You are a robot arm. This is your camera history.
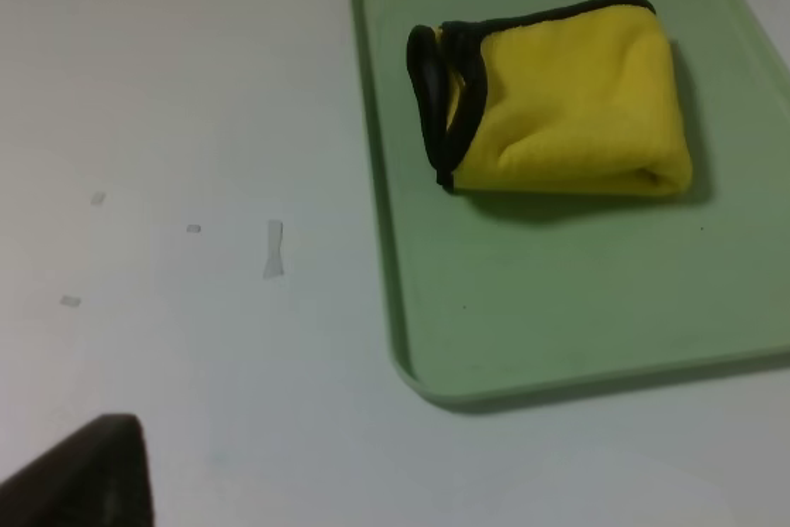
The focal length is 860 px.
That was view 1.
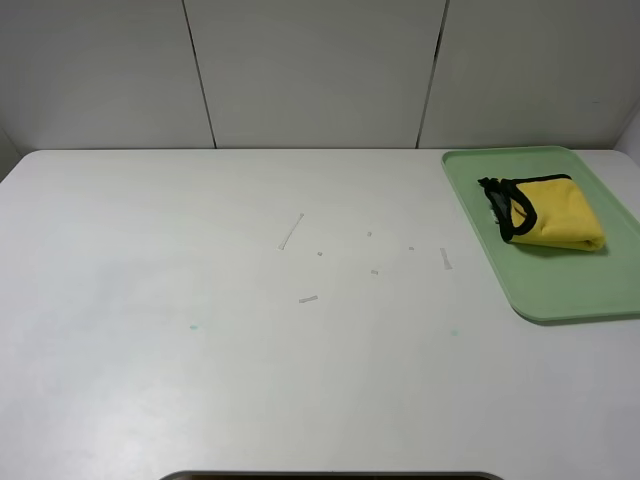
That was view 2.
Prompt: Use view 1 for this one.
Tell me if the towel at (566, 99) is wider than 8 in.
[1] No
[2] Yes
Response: [1]

